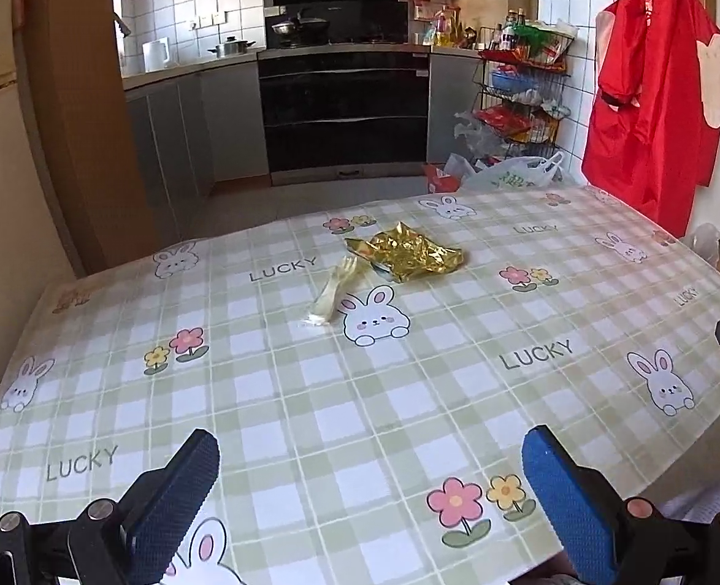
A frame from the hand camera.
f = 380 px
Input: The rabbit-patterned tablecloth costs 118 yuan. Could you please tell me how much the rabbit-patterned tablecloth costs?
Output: 118 yuan
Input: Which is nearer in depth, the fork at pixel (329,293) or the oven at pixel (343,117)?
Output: the fork
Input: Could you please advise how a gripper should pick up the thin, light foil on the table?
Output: Pinch it gently from above
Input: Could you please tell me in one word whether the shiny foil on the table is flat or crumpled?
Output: Crumpled
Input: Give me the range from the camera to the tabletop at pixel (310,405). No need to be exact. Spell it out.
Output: three hundred sixteen millimetres
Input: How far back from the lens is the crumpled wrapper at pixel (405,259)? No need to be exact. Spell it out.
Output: four hundred seventy-seven millimetres
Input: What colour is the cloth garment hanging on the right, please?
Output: Bright red
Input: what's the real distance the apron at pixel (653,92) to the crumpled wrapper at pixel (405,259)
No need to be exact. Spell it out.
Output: eight hundred thirteen millimetres
